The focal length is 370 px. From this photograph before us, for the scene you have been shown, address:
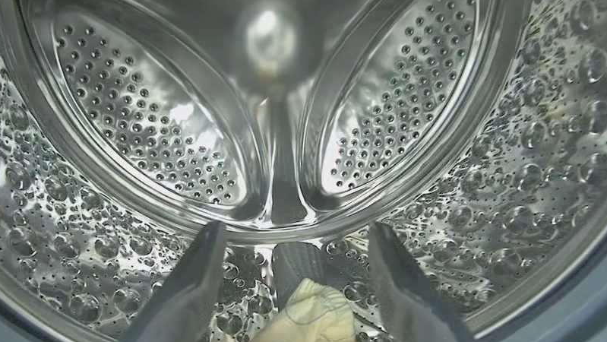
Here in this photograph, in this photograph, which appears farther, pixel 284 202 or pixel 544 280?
pixel 284 202

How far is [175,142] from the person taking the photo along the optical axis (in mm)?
420

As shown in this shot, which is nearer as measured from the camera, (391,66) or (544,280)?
(544,280)

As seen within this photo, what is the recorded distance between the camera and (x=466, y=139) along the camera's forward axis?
40.8 centimetres

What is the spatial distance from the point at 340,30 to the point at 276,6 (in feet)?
0.226

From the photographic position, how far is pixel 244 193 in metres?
0.457

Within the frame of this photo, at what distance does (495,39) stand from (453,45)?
4.0 centimetres

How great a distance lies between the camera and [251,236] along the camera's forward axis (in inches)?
18.03

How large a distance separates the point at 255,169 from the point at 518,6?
315mm

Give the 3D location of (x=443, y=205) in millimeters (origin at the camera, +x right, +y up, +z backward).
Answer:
(149, -37, -398)

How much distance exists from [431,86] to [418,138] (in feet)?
0.206

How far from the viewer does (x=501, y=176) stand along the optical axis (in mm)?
357

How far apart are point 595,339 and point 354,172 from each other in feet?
1.055

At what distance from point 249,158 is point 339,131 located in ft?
0.359

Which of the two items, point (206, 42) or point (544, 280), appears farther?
point (206, 42)

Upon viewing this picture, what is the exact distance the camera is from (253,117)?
41.6 centimetres

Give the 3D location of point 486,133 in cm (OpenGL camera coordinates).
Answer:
(19.1, 3.9, -39.0)

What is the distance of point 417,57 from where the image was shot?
40.1cm

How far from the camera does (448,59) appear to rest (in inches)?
15.98

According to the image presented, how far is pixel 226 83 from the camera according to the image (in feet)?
1.302

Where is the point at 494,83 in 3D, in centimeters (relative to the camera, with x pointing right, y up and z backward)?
(19.7, 8.9, -38.6)
